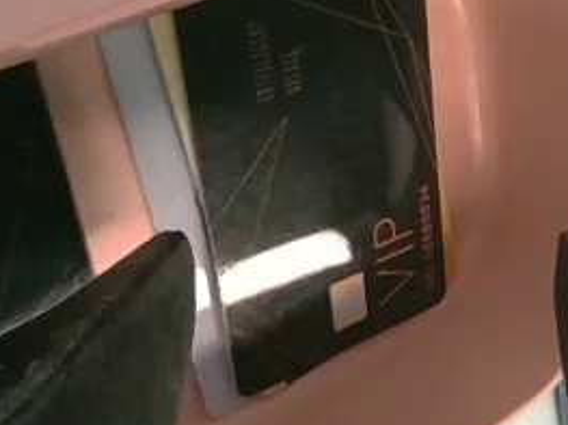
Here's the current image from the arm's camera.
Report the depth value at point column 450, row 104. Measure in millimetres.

That's 193 mm.

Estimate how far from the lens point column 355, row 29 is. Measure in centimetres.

Looks like 17.3 cm.

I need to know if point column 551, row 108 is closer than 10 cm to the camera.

nope

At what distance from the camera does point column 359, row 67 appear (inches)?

About 7.0 in.

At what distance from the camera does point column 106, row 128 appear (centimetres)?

Close to 15.2 cm.

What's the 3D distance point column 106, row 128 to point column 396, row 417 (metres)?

roughly 0.078 m

